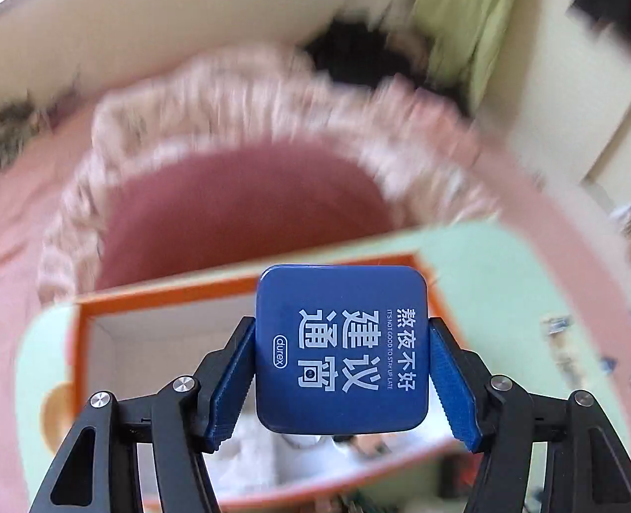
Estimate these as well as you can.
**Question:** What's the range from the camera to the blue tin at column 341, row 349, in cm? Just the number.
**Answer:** 10.0

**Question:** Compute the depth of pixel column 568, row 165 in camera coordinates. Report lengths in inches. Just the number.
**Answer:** 26.0

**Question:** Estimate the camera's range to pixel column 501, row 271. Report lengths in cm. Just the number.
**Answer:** 28.7

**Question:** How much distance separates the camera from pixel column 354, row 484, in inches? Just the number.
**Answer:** 4.5

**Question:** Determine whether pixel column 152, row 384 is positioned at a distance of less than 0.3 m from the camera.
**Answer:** Yes.

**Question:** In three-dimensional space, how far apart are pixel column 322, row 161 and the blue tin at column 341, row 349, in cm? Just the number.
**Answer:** 25.4

